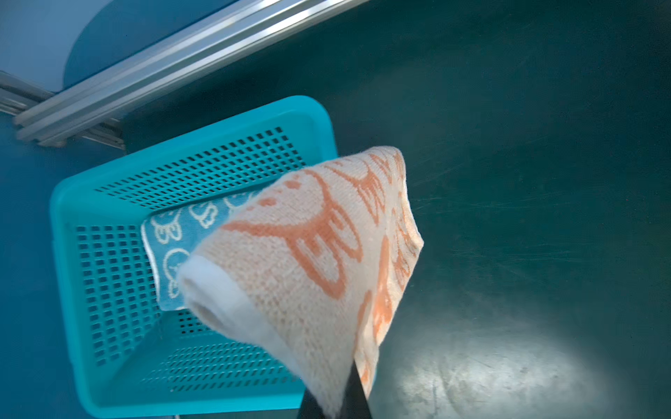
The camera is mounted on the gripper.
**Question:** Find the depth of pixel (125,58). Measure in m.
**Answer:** About 0.309 m from the camera.

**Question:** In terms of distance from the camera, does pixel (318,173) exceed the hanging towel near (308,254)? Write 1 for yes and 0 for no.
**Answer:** 1

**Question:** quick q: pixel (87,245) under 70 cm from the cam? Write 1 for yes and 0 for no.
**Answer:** 1

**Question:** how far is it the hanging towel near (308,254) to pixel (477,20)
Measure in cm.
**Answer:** I get 35.2 cm.

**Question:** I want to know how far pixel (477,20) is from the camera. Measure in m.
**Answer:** It's roughly 0.275 m from the lens.

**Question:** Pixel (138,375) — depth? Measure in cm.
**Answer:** I'd estimate 30.3 cm.

